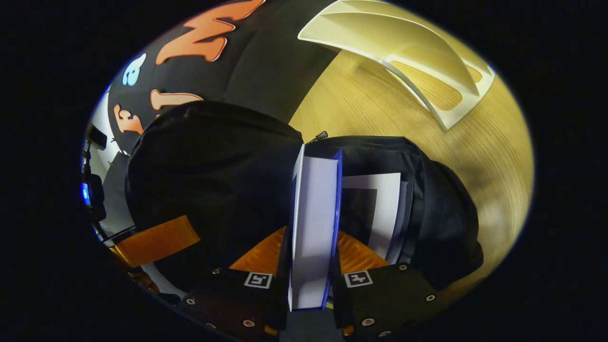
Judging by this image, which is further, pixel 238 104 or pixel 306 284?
pixel 238 104

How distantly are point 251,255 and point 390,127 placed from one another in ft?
0.761

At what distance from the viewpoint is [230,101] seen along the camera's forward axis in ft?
1.558

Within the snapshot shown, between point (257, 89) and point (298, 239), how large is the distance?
0.563m

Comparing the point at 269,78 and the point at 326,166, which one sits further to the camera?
the point at 269,78

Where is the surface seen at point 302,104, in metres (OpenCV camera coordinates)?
(-0.011, -0.308, 0.537)

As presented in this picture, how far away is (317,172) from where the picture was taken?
0.384ft

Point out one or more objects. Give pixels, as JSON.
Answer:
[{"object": "black fabric schoolbag", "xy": [213, 175]}]

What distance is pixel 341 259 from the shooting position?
8.9 cm

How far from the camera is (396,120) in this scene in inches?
6.93

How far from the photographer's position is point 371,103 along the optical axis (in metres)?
0.221

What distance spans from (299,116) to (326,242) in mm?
532

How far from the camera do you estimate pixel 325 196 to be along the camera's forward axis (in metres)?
0.114

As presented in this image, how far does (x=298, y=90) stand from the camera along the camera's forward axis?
0.495 meters

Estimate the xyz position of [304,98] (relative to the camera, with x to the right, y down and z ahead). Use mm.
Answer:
(-4, -342, 536)

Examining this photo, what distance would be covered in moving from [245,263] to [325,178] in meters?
0.089

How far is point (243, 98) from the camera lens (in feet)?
1.572

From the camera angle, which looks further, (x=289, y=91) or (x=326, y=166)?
(x=289, y=91)
